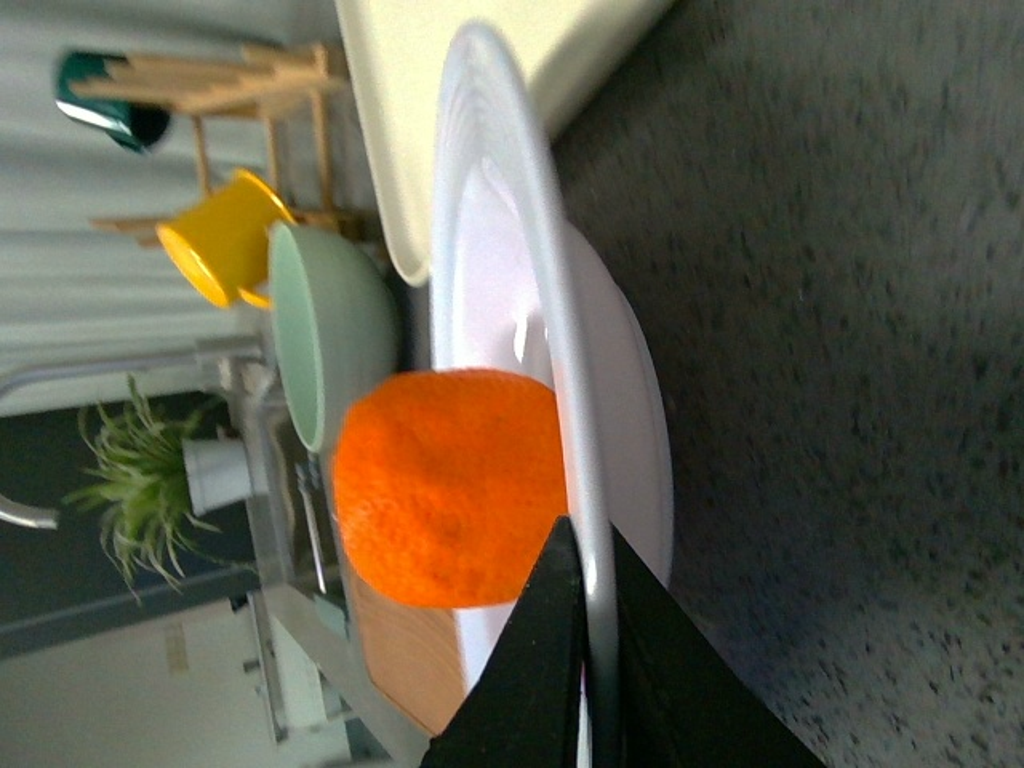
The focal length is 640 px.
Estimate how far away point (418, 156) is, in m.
0.322
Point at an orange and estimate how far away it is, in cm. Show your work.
Position in the image: (450, 476)
Edge pixels: (441, 371), (458, 606)
Apparent size = √((458 - 441)² + (606 - 371)²) = 236 px
True size ≈ 6.1 cm
Depth = focal length × true size / apparent size = 640 × 6.1 / 236 = 16.5 cm
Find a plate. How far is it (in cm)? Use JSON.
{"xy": [560, 340], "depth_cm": 8.1}
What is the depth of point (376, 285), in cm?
37.6
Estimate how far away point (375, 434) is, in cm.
16.0
